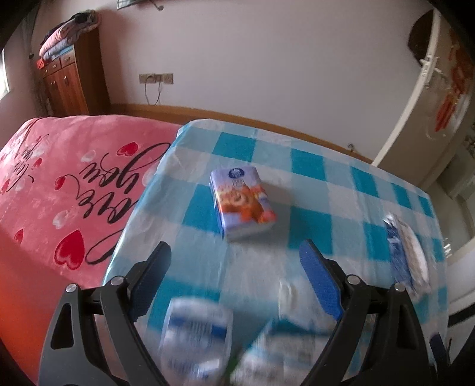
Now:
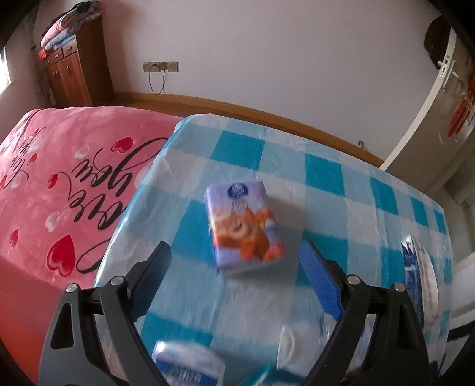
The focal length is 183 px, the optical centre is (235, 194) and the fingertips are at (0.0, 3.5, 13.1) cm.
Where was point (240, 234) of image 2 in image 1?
[240, 203]
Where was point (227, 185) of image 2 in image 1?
[227, 169]
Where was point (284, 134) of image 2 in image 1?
[273, 133]
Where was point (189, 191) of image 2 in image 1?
[196, 177]
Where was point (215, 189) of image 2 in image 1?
[218, 173]
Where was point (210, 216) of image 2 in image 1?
[215, 191]
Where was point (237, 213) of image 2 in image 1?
[237, 189]
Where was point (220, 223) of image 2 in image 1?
[223, 196]
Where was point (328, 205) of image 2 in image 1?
[312, 187]
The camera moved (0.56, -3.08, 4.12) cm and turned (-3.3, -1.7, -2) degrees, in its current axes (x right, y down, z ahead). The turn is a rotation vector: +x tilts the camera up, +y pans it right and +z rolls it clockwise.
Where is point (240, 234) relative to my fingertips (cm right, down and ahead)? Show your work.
In image 1: (240, 203)
Lens distortion: small
With the camera's turn undone = (240, 203) rotated by (3.3, 1.7, 2) degrees = (245, 193)
Parallax in y = 193 - 234 = -41 px
Pixels from centre = 193 - 194 = -1 px
Depth = (focal length · move down - pixels from centre · move ahead) / parallax = (183 · (-3.08) - (-1) · 4.12) / (-41) = (-563.64 - (-4.12)) / (-41) = -559.52 / (-41) = 13.6 cm
Right of the camera ≈ 0.5 cm
Down from the camera ≈ 3.1 cm
From the fingertips = (right, down, depth) - fingertips = (0.5, 3.1, 13.6) - (0.0, 3.5, 13.1) = (0.5, -0.4, 0.5) cm
If I closed now, would that point be between the fingertips? maybe
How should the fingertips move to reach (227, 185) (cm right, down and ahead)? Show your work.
In image 1: (227, 169)
Lens distortion: small
With the camera's turn undone = (227, 169) rotated by (3.3, 1.7, 2) degrees = (233, 158)
Parallax in y = 158 - 185 = -27 px
Pixels from centre = 158 - 194 = -36 px
Depth = (focal length · move down - pixels from centre · move ahead) / parallax = (183 · (-3.08) - (-36) · 4.12) / (-27) = (-563.64 - (-148.32)) / (-27) = -415.32 / (-27) = 15.4 cm
Right of the camera = (x - centre x) · depth / focal length = (227 - 235) · 15.4 / 183 = -0.7 cm
Down from the camera = (y - centre y) · depth / focal length = (185 - 194) · 15.4 / 183 = -0.8 cm
From the fingertips = (right, down, depth) - fingertips = (-0.7, -0.8, 15.4) - (0.0, 3.5, 13.1) = (-0.7, -4.3, 2.3) cm
If I closed now, would that point be between the fingertips? no
